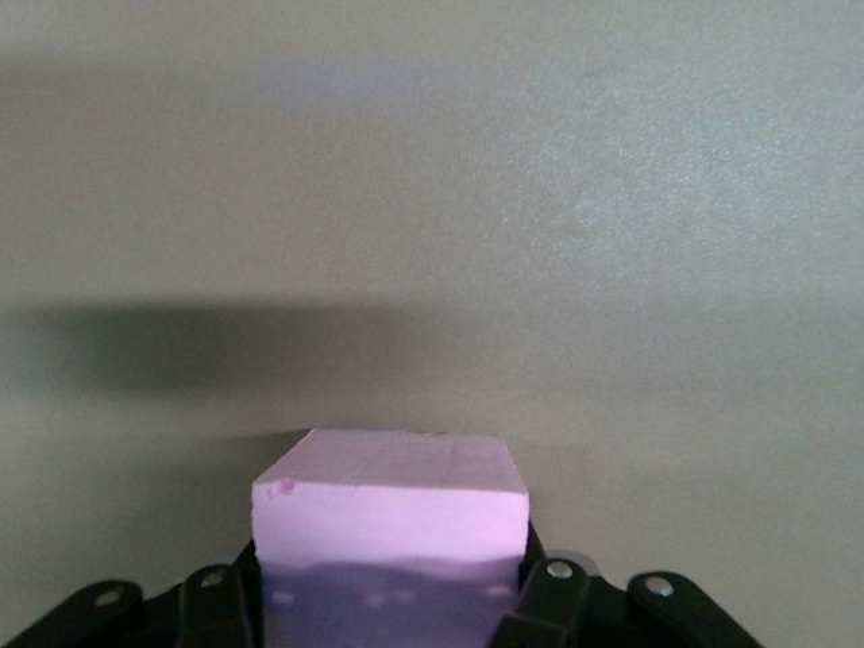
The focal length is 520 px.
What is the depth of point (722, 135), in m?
0.158
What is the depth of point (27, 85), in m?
0.159
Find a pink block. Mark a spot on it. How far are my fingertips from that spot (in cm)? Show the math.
Where the fingertips would meet: pixel (400, 516), depth ≈ 16.4 cm
Pink block: pixel (392, 533), depth ≈ 11.4 cm
Ahead = object depth - fingertip depth = 11.4 - 16.4 = -5.0 cm
Right of the fingertips ≈ 0.1 cm
Down from the fingertips ≈ -1.4 cm
Total distance = sqrt(ahead^2 + right^2 + down^2) = sqrt((-5.0)^2 + 0.1^2 + (-1.4)^2) = 5.2 cm
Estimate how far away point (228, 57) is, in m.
0.157
